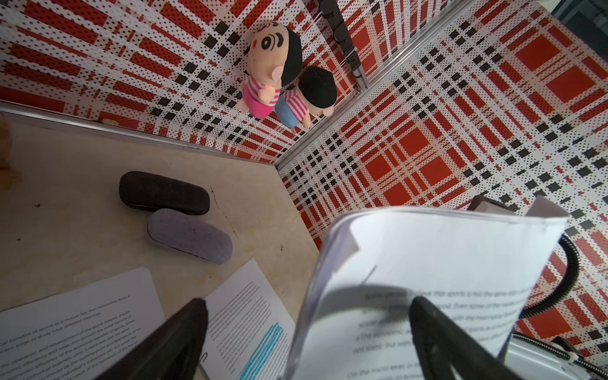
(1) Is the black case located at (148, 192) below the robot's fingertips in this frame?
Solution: No
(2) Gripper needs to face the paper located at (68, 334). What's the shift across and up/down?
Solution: 27.1 centimeters left, then 16.0 centimeters down
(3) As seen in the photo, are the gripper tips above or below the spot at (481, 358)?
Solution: Above
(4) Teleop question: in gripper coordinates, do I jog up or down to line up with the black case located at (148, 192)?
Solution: Down
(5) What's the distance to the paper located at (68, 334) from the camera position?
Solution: 24.1 centimeters
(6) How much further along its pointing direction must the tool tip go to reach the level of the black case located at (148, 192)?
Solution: 26.6 centimeters
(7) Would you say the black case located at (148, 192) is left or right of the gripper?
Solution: Left
